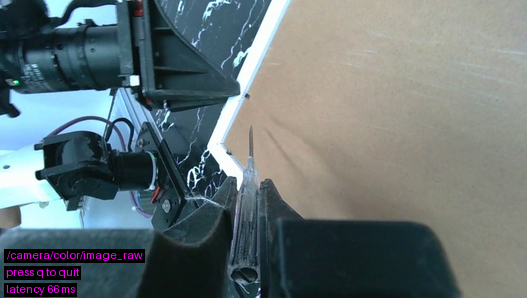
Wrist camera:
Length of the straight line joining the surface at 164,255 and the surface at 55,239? 1.5 centimeters.
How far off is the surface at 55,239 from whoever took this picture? 3.3 centimeters.
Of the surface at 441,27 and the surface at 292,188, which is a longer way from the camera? The surface at 292,188.
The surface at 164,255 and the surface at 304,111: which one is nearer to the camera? The surface at 164,255.
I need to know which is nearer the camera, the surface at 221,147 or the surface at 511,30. The surface at 511,30.
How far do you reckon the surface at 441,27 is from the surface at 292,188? 14.4 centimeters.
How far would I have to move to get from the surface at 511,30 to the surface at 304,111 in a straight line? 12.4 centimeters.
